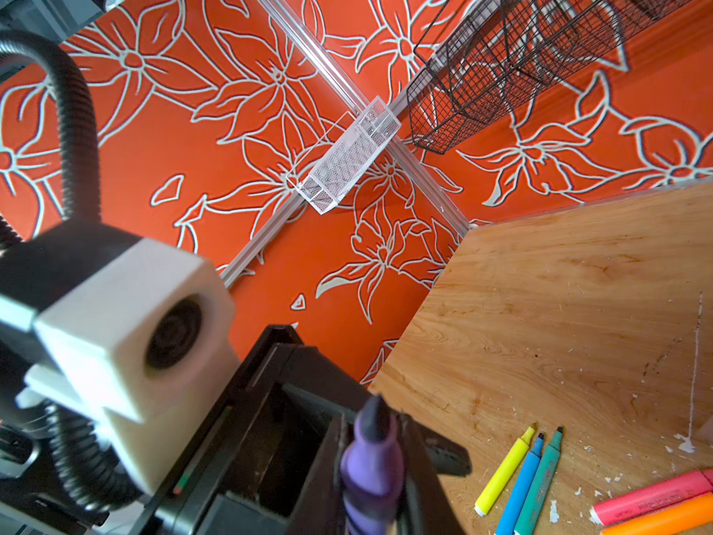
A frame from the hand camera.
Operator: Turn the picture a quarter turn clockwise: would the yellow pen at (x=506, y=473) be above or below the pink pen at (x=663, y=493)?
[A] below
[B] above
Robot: B
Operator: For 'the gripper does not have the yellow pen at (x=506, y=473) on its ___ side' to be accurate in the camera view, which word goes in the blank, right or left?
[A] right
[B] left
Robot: B
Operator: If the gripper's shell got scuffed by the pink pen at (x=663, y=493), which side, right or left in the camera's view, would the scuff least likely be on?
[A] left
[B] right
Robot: A
